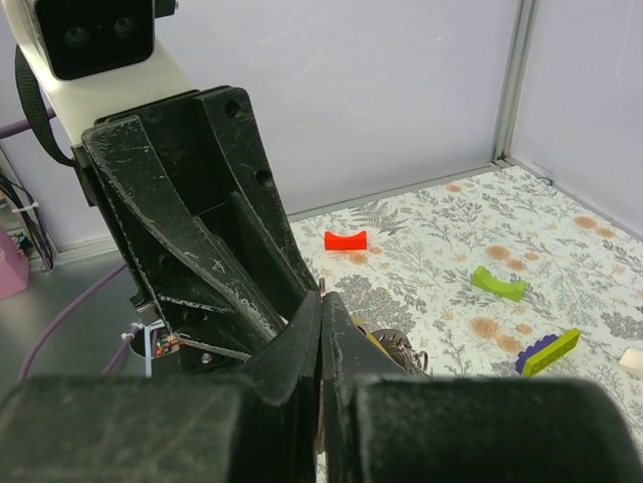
what is distance of the point at (518, 178) to the camera
(A) 157.9 cm
(B) 94.1 cm
Answer: (B) 94.1 cm
Which would the camera see as farther away: the point at (206, 390) or the point at (53, 169)?
(A) the point at (53, 169)
(B) the point at (206, 390)
Answer: (A) the point at (53, 169)
Can you measure the point at (267, 20) to the point at (206, 390)?
(A) 55.8 cm
(B) 81.5 cm
Answer: (B) 81.5 cm
From this vantage point, how far off is the point at (170, 388)?
(A) 6.9 cm
(B) 3.3 cm
(C) 1.6 cm
Answer: (B) 3.3 cm
What's the camera depth reading for the point at (212, 34)?
(A) 72.9 cm
(B) 137.4 cm
(C) 488.4 cm
(D) 259.1 cm
Answer: (A) 72.9 cm
i need the depth for the point at (43, 285)
(A) 150.7 cm
(B) 75.7 cm
Answer: (B) 75.7 cm
please estimate depth for the point at (267, 20)
(A) 74.5 cm
(B) 19.3 cm
(C) 37.9 cm
Answer: (A) 74.5 cm
